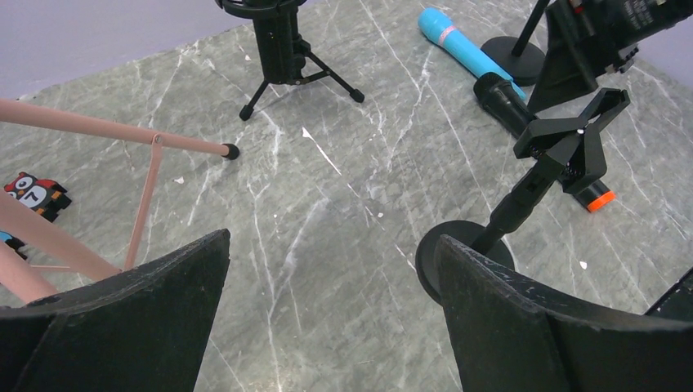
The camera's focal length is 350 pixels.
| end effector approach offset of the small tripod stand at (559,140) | 87 mm |
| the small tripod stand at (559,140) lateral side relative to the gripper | right |
